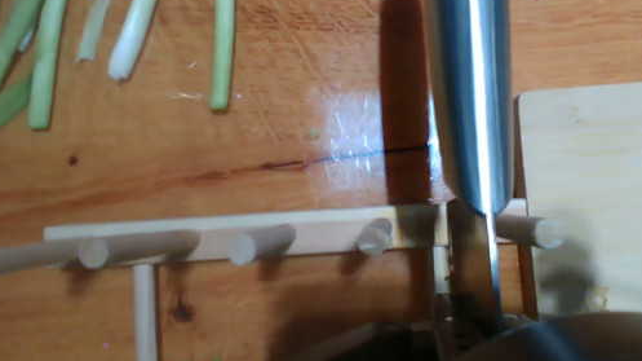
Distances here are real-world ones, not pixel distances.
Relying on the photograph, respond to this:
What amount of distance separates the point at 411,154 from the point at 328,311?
83 mm

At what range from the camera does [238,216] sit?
0.266 meters

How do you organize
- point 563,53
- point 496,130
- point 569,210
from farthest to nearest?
point 563,53, point 569,210, point 496,130

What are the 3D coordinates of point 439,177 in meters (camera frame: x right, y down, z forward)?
(0.056, -0.001, 0.273)

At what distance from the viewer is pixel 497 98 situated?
5.94 inches

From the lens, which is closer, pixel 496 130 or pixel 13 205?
pixel 496 130

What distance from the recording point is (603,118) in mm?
251

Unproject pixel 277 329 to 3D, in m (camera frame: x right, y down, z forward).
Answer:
(-0.020, 0.069, 0.273)

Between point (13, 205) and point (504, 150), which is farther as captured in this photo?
point (13, 205)

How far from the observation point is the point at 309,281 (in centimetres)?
27.3

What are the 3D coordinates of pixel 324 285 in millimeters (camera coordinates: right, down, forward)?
(2, 49, 273)

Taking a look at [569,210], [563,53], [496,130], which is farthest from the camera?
[563,53]

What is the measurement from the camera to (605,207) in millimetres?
248

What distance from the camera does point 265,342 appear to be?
273 mm

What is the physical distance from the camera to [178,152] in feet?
0.926

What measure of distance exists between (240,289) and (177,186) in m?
0.057

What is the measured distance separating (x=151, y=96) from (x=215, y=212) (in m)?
0.063

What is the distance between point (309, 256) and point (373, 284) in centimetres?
3.3

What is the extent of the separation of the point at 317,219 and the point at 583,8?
6.36 inches

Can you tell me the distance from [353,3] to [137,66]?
0.108 metres

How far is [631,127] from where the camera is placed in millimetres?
249

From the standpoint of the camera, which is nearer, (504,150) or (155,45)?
(504,150)

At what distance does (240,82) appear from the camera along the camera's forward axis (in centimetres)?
28.2
